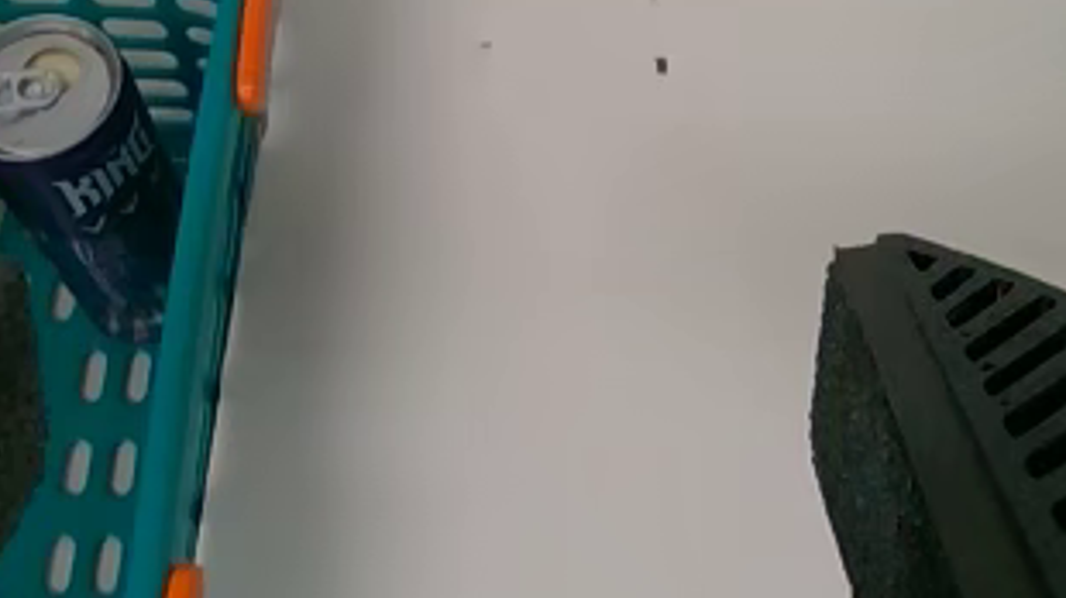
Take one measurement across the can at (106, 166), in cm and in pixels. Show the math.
Real size ~ 5.1 cm
Edge pixels: (20, 219), (156, 137)
Apparent size = sqrt((156 - 20)**2 + (219 - 137)**2) = 159 px
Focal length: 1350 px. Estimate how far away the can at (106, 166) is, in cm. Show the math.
Distance = focal length * real size / apparent size = 1350 * 5.1 / 159 = 43.3 cm
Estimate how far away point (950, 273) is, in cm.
11.0
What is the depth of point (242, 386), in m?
0.390
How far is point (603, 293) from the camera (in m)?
0.403
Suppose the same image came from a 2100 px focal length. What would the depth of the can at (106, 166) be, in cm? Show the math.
Distance = focal length * real size / apparent size = 2100 * 5.1 / 159 = 67.4 cm
